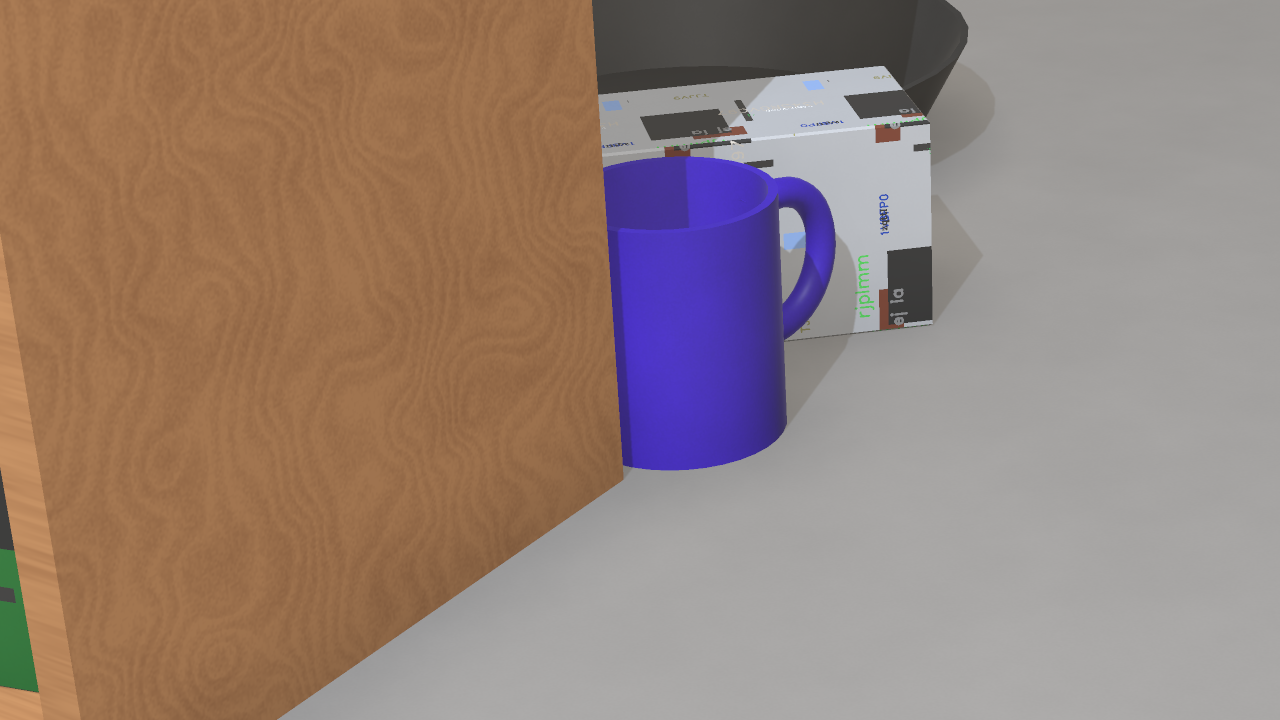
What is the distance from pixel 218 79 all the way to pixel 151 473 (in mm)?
96

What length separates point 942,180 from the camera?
1034 mm

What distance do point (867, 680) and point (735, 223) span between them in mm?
160

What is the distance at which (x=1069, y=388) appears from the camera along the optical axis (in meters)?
0.851

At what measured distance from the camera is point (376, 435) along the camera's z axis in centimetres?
70.4

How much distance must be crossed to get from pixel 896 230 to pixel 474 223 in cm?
21.2

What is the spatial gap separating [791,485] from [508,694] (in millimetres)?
140

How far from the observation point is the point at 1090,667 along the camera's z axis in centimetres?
69.2

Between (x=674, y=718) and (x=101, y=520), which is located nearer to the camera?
(x=101, y=520)

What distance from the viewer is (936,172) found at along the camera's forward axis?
104.3 centimetres

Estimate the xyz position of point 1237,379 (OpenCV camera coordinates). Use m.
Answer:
(0.192, 0.006, 0.850)

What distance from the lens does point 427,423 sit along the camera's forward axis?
72.1cm

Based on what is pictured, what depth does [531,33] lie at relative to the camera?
72.7 cm

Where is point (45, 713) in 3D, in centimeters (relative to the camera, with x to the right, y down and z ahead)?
(-14.4, 8.5, 63.7)

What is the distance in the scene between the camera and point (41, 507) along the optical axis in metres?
0.608

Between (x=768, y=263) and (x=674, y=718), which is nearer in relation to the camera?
(x=674, y=718)

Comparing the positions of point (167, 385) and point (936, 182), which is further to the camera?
point (936, 182)
